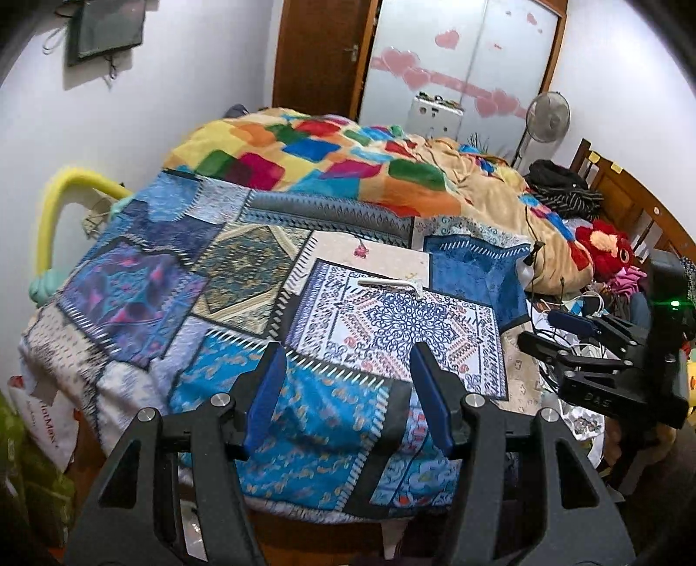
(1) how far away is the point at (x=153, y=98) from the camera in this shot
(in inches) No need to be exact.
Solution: 34
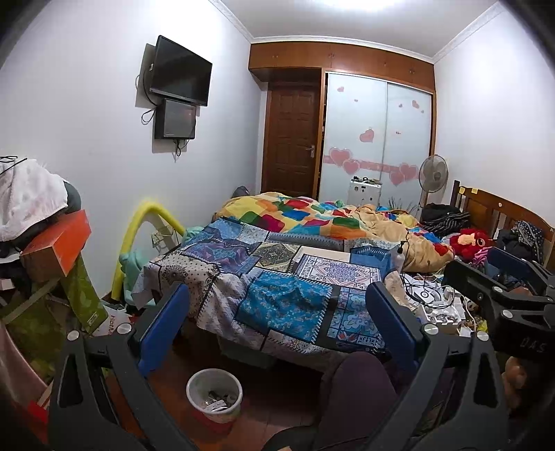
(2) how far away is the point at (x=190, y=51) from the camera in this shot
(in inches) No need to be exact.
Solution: 44
